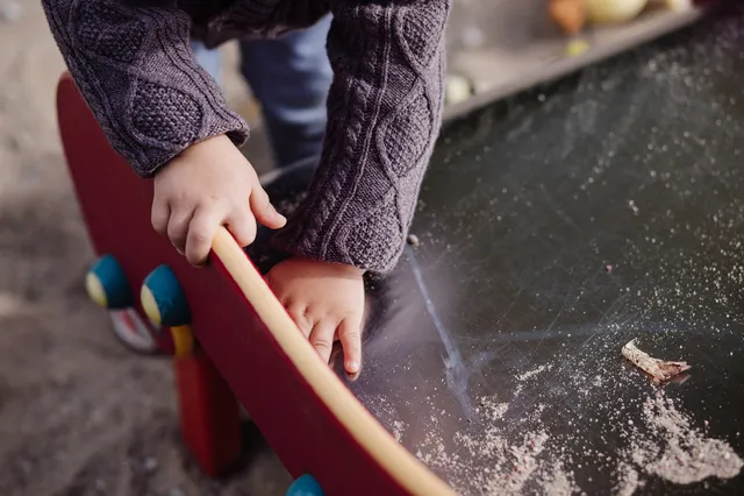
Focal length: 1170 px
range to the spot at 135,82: 0.710 meters
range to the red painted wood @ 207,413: 0.905 meters
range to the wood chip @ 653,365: 0.757 meters
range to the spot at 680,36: 1.104 meters
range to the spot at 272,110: 1.082 meters
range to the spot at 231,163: 0.704 meters
